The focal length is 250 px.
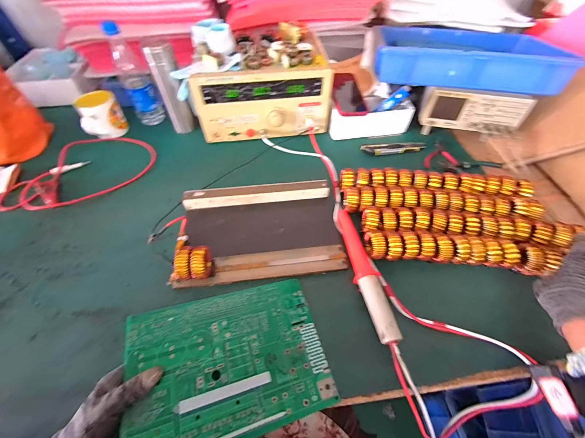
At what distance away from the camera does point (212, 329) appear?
0.356 m

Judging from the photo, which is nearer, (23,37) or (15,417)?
(15,417)

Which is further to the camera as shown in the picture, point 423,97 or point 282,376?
point 423,97

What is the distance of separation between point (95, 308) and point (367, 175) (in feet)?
1.767

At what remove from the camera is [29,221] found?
0.490 metres

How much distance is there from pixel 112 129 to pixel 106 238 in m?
0.348

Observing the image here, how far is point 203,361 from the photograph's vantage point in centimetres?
33.0

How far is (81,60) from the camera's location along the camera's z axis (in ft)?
2.506

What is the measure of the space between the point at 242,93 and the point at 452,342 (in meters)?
0.609

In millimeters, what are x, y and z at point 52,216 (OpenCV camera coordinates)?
(-477, -4, 495)

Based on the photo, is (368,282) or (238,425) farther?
(368,282)

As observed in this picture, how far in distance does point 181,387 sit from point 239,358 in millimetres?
75

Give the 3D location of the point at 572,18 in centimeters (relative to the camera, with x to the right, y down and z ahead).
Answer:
(76.3, -54.7, 68.1)

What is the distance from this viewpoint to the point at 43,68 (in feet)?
2.420

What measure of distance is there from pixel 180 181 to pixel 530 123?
0.857 meters

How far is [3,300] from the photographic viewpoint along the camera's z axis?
399 millimetres

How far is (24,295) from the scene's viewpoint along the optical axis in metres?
0.407

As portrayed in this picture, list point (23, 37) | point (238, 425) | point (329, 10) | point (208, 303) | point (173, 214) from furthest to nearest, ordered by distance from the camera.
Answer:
point (23, 37) → point (329, 10) → point (173, 214) → point (208, 303) → point (238, 425)

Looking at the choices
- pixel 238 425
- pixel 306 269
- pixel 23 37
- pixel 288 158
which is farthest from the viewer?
pixel 23 37

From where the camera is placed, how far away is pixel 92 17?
660 mm

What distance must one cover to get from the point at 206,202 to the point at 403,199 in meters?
0.393

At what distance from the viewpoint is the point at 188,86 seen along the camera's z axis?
549 millimetres

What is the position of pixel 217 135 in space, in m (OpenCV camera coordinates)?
(-0.192, -0.214, 0.638)
